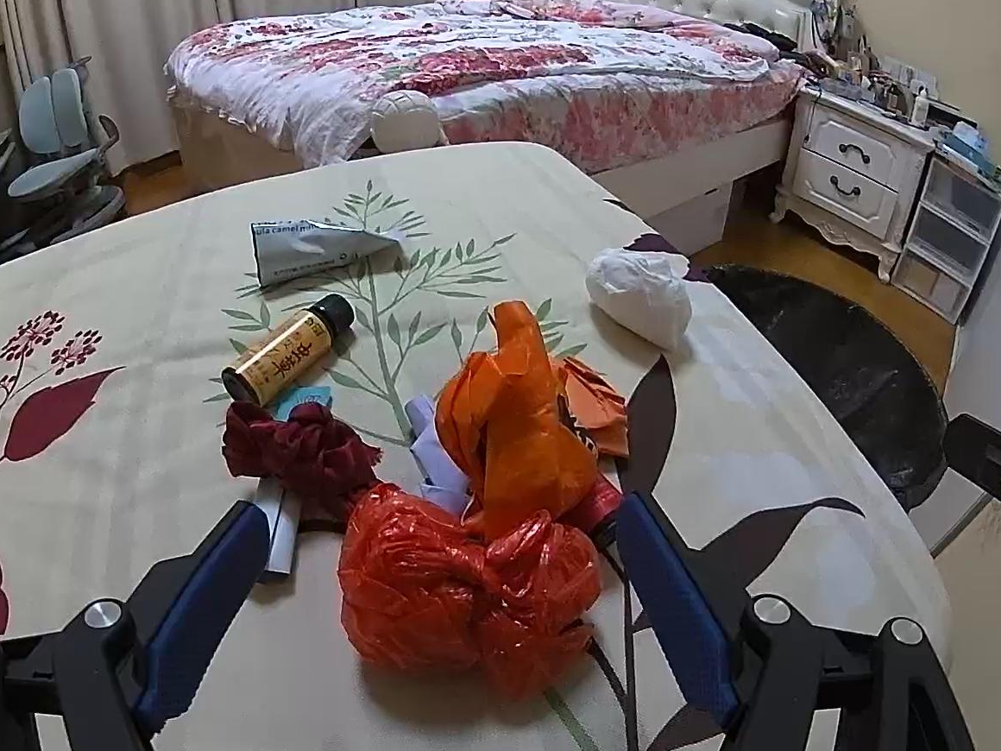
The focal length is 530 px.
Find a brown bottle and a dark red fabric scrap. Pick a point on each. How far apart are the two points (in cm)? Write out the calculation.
Brown bottle: pixel (292, 351), depth ≈ 23.1 cm
Dark red fabric scrap: pixel (296, 451), depth ≈ 17.4 cm
Offset across the image ≈ 3.9 cm
Depth offset = 23.1 − 17.4 = 5.7 cm
Total distance = √(offset across the image² + depth offset²) = √(3.9² + 5.7²) = 6.9 cm
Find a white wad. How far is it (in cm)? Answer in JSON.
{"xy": [641, 295], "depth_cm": 23.3}
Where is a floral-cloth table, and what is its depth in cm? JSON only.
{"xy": [45, 476], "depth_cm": 20.1}
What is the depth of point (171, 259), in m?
0.35
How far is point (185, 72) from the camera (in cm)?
142.3
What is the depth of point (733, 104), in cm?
114.0
